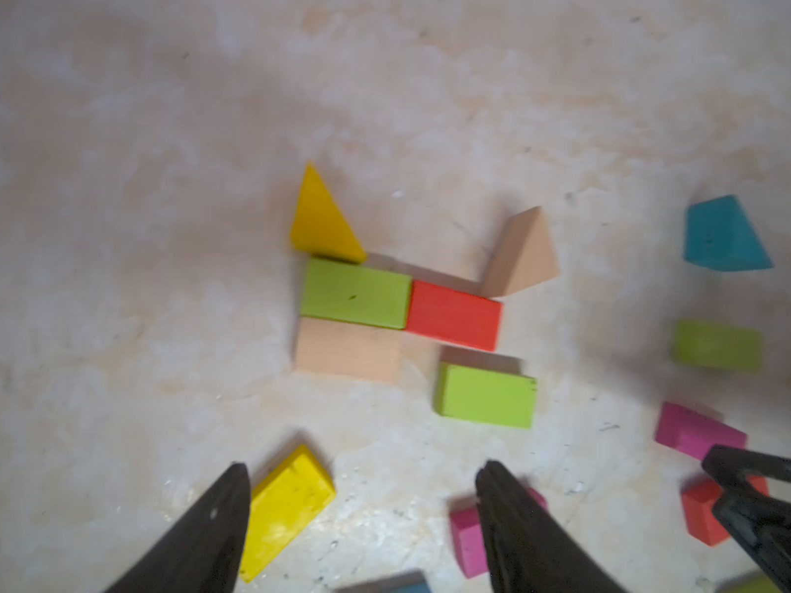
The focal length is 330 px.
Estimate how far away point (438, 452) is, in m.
0.209
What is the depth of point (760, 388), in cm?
26.0
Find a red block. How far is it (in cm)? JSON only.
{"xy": [449, 316], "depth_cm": 19.8}
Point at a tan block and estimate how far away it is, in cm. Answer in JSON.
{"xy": [356, 351], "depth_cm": 18.7}
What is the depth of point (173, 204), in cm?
18.5
